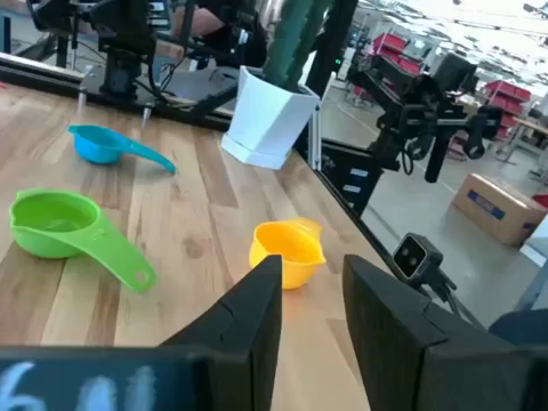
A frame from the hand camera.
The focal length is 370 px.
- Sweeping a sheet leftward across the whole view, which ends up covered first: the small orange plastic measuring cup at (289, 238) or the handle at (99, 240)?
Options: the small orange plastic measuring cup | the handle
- the small orange plastic measuring cup
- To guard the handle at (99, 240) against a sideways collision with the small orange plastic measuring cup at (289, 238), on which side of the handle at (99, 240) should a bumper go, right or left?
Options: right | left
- right
